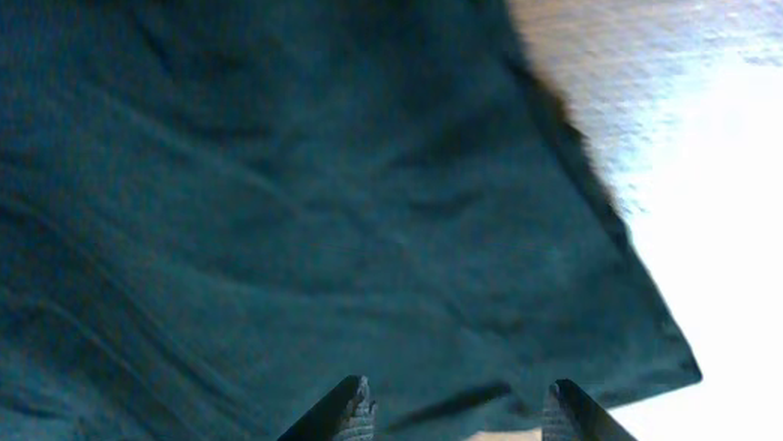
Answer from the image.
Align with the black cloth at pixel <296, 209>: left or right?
left

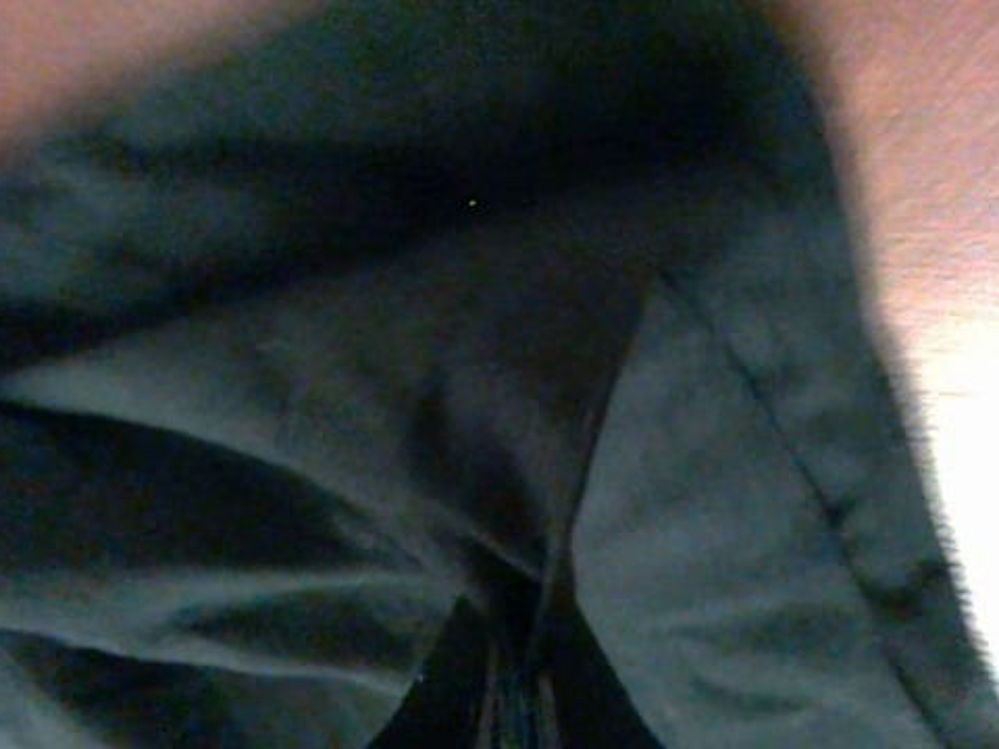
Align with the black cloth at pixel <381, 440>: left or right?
left

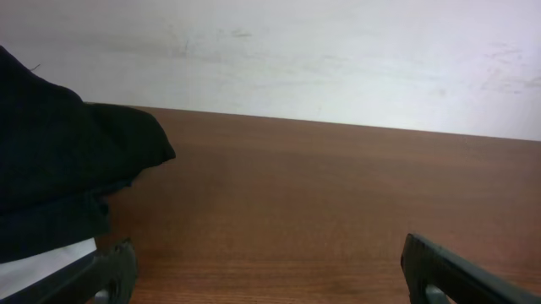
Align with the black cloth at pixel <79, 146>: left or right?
left

